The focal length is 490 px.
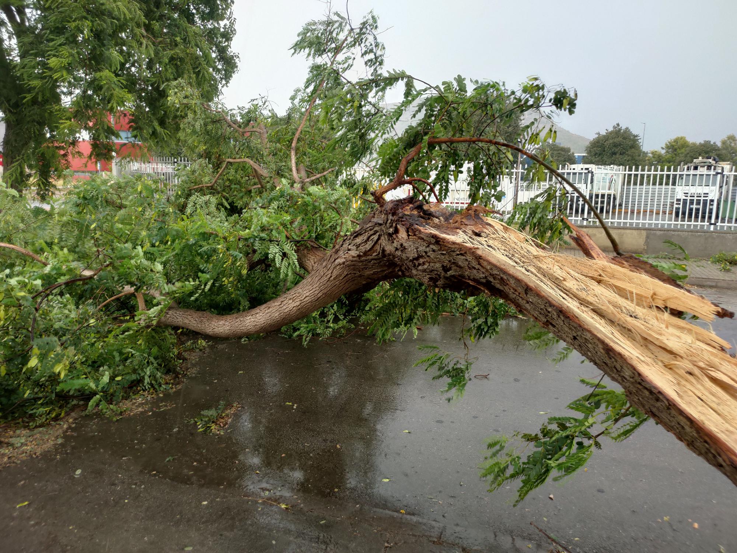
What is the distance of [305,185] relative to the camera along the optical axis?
5074 millimetres

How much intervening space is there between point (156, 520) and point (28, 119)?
31.1 feet

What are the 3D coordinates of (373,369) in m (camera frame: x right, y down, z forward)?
(0.05, 0.91, 4.82)

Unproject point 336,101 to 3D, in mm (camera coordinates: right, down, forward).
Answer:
(-230, -1263, 3527)

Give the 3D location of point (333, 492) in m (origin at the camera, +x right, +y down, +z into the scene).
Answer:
(-0.21, 1.30, 2.94)

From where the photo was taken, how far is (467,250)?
7.50ft

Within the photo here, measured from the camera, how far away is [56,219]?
4.33 metres

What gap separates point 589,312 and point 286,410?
2753 millimetres

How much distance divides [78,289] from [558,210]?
13.2 feet

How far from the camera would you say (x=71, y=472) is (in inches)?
120

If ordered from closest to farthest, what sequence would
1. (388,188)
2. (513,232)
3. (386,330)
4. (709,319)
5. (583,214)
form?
(709,319)
(513,232)
(388,188)
(386,330)
(583,214)

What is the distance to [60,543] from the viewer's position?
2.43 meters

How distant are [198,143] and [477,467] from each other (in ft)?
17.7

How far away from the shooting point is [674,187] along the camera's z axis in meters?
11.4

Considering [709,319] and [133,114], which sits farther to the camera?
[133,114]

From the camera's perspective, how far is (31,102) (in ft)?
30.5

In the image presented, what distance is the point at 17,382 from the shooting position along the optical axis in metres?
3.56

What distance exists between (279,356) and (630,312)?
3833 mm

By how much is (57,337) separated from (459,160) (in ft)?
10.2

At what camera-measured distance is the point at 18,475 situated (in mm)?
3016

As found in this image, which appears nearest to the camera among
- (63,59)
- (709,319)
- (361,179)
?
(709,319)

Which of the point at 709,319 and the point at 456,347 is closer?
the point at 709,319

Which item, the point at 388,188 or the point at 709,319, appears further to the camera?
the point at 388,188
